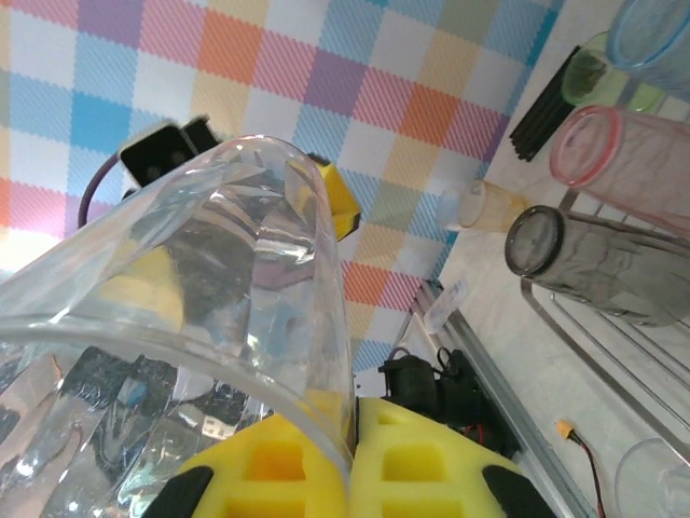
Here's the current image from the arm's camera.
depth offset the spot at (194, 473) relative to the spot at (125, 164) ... -8 inches
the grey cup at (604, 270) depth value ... 13 inches
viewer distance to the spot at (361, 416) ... 3 inches
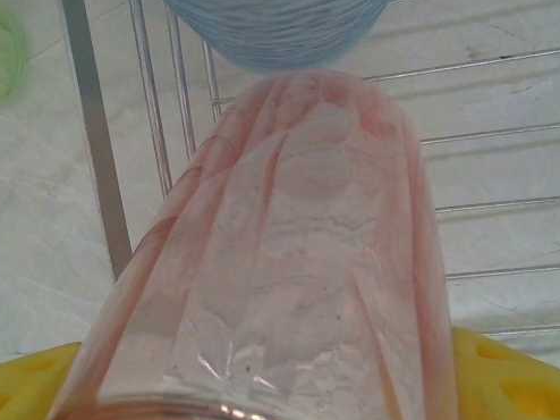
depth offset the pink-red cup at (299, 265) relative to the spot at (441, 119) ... -6 inches
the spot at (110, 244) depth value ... 9 inches
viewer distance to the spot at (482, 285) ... 9 inches
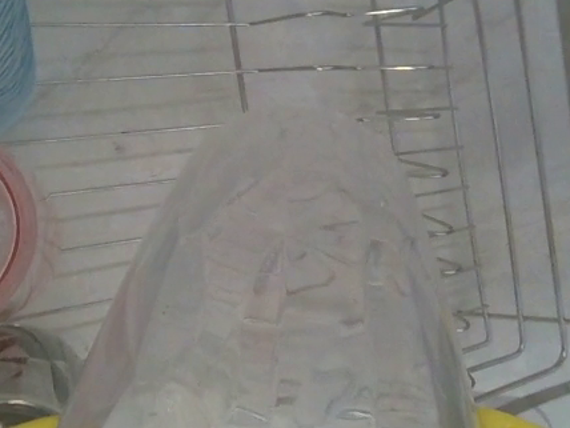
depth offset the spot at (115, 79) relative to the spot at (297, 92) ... -2 inches
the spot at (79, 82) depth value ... 12 inches
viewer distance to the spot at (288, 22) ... 15 inches
